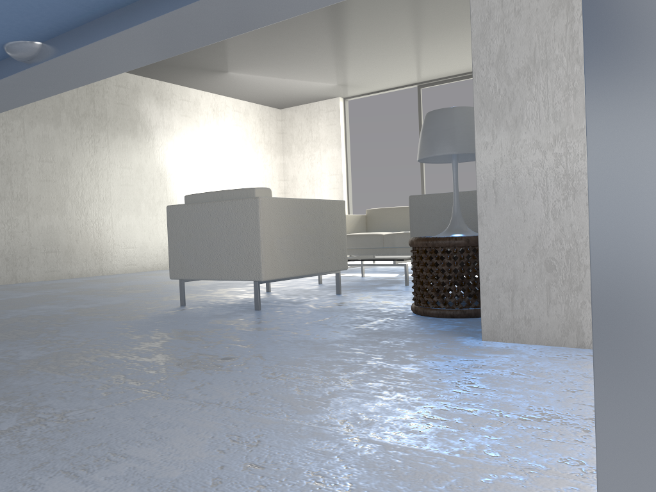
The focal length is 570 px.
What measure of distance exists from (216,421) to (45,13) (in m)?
0.83

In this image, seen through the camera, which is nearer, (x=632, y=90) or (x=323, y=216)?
(x=632, y=90)

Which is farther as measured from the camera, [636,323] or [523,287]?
[523,287]

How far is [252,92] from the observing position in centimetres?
832

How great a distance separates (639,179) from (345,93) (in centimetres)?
838

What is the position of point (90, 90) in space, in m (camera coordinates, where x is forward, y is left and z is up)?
(6.69, 2.80, 1.84)

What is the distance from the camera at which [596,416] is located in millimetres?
542

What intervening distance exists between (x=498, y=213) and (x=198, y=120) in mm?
6808

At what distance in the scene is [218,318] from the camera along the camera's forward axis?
2.74 m

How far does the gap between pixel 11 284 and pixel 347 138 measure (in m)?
5.16

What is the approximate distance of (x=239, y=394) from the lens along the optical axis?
140cm

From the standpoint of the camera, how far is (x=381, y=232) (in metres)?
5.99

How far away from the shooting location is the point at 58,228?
20.8 ft

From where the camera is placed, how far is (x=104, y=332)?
2.47 metres

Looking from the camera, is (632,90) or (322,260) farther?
(322,260)

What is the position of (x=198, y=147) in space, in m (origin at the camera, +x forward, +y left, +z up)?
(8.03, 1.82, 1.39)

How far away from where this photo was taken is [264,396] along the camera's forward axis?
1.37 meters

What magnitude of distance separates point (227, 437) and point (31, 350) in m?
1.36

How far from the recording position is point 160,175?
24.5ft

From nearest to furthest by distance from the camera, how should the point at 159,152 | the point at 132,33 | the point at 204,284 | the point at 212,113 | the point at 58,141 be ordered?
the point at 132,33
the point at 204,284
the point at 58,141
the point at 159,152
the point at 212,113

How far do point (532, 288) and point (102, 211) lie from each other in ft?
19.7

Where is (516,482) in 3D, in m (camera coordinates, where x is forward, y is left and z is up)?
(0.86, -0.29, -0.36)

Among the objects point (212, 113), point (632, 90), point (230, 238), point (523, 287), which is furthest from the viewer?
point (212, 113)
